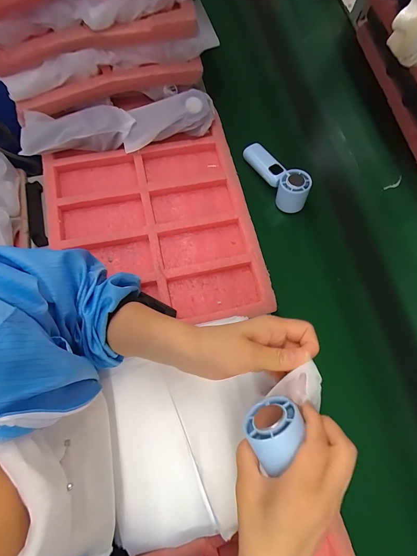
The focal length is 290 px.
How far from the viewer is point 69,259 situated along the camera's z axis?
0.34 m

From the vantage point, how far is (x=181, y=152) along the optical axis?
554 millimetres

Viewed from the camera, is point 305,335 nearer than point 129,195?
Yes

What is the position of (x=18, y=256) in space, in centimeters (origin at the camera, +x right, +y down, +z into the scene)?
(-19.9, -2.3, 30.4)

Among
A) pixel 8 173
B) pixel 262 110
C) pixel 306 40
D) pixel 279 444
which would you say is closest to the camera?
pixel 279 444

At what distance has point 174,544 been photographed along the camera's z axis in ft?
1.16

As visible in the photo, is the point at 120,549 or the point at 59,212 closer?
the point at 120,549

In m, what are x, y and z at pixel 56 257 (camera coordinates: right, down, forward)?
(-0.169, -0.023, 0.323)

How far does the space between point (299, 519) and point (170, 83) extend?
0.66 m

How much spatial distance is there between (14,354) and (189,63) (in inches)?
22.65

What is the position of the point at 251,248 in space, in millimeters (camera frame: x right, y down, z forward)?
(72, -50, 488)

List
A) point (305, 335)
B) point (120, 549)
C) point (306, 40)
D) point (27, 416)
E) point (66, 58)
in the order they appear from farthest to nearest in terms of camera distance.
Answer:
1. point (306, 40)
2. point (66, 58)
3. point (120, 549)
4. point (305, 335)
5. point (27, 416)

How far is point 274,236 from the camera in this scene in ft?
2.02

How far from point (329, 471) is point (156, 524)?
25.8cm

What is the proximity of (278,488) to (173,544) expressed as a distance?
22.3cm

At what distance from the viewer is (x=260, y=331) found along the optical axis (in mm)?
276

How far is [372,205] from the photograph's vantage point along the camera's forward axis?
0.58m

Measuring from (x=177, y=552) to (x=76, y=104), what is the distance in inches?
27.00

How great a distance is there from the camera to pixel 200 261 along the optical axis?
18.99 inches

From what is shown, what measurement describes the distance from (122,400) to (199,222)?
11.82 inches

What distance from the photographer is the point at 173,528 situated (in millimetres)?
359

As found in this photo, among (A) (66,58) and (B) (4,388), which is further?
(A) (66,58)

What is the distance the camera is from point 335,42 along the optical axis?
3.004 feet
